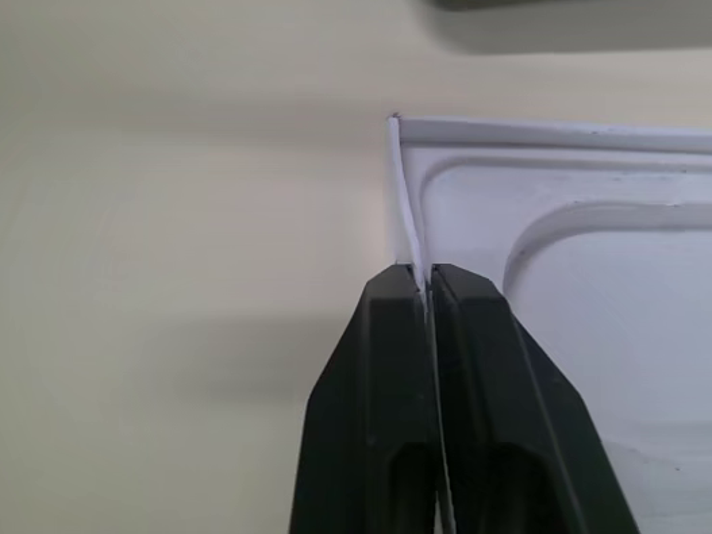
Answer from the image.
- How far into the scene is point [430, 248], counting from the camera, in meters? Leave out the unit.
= 0.11
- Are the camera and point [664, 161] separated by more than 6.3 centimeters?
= yes
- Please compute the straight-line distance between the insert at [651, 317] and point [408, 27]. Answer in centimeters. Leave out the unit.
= 12
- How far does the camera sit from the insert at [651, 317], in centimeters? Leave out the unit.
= 11
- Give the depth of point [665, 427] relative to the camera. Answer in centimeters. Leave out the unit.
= 10
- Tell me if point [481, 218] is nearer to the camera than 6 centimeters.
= no
